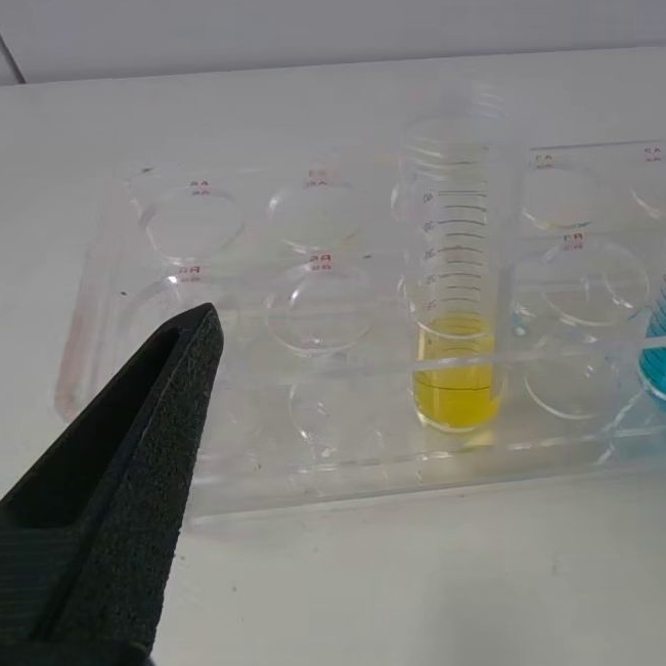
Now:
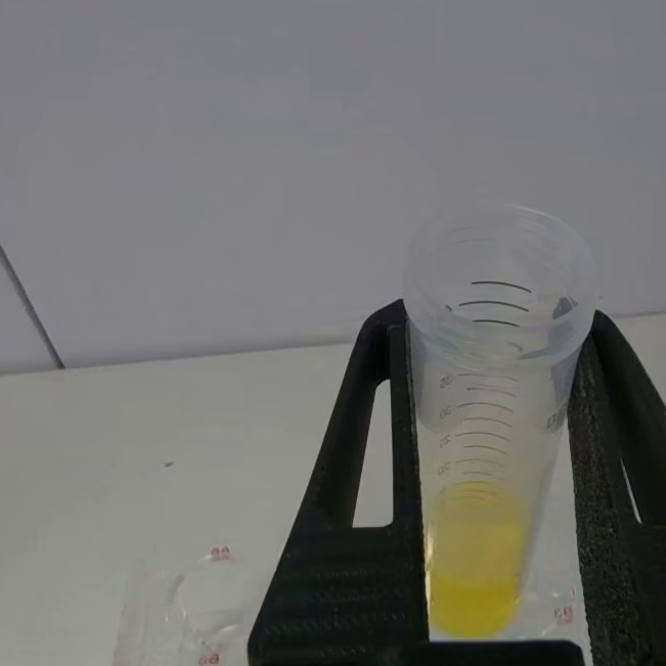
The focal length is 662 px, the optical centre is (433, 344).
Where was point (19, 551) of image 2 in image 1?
out of view
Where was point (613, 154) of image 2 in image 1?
out of view
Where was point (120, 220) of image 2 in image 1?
out of view
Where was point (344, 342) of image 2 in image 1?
[333, 65]
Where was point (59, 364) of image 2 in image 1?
[20, 79]
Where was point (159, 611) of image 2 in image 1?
[142, 297]
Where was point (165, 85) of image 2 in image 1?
out of view
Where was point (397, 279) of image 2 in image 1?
out of view
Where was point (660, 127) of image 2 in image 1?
out of view
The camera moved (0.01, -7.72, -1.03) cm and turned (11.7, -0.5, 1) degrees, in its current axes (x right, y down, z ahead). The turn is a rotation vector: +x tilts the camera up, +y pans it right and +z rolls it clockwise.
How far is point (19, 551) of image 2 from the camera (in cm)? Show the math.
In image 1: out of view, so can't triangulate
Depth ~ 30.6 cm
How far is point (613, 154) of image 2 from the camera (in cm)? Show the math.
In image 1: out of view, so can't triangulate
Depth ~ 34.7 cm
